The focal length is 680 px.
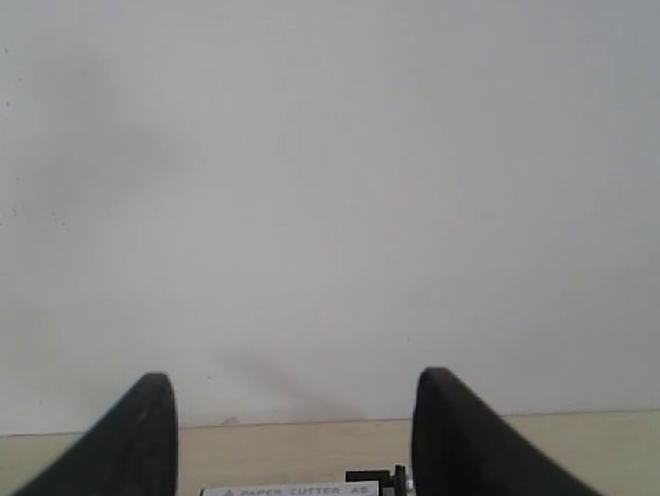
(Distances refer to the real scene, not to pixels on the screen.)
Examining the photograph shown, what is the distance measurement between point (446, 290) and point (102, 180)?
1.184ft

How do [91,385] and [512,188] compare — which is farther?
[91,385]

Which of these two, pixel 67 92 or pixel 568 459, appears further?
pixel 568 459

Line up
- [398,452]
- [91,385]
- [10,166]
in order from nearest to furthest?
[10,166], [398,452], [91,385]

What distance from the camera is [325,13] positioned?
0.580m

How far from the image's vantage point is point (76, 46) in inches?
23.83

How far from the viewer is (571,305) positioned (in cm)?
68.7

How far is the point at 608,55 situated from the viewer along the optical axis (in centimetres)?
58.3

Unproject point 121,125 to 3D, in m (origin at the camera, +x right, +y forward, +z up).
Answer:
(-0.199, 0.635, 0.117)

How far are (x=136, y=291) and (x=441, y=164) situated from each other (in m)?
0.343

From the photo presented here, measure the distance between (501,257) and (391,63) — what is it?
8.54 inches

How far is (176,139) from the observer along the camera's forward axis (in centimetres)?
63.8

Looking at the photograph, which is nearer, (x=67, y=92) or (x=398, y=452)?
(x=67, y=92)

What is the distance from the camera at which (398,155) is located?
0.632m

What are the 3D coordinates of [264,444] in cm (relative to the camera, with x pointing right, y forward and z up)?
(-7.3, 74.8, -21.5)

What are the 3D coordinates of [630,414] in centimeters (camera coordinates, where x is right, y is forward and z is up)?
(31.0, 73.4, -17.1)

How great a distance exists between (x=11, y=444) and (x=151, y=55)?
0.497m

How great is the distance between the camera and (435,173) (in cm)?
63.7

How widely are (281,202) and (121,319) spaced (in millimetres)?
229

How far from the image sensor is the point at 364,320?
71.1 centimetres

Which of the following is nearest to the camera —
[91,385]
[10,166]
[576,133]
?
[576,133]

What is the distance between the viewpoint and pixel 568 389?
730mm

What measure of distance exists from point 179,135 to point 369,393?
344 mm
